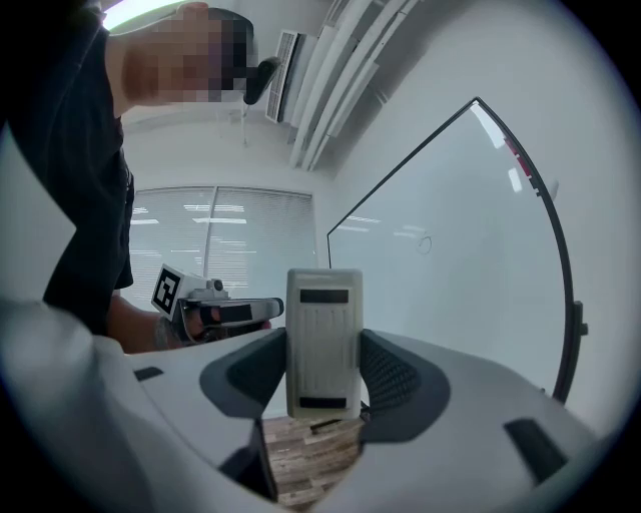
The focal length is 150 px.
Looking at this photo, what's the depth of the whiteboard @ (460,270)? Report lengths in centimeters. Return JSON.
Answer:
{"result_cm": 34.4}
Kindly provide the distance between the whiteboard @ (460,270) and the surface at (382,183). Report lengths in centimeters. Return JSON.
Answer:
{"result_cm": 50.8}
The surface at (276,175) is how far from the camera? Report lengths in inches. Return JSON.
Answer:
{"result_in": 66.2}
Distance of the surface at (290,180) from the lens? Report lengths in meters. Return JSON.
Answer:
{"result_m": 1.722}
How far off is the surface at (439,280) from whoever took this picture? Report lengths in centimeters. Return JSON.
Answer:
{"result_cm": 40.8}
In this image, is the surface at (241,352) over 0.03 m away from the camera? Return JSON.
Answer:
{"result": true}
